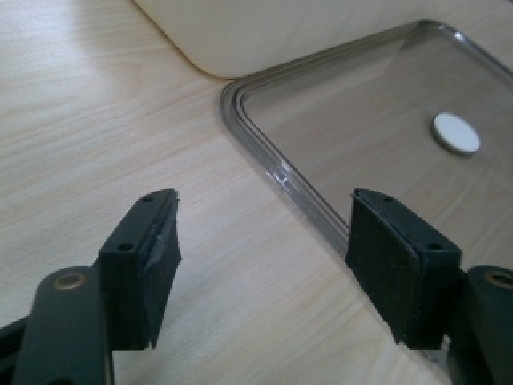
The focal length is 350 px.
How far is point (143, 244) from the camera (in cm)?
7.3
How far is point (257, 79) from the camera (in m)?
0.221
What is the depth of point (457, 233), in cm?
20.0
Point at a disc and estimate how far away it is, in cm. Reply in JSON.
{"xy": [454, 133], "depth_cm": 24.4}
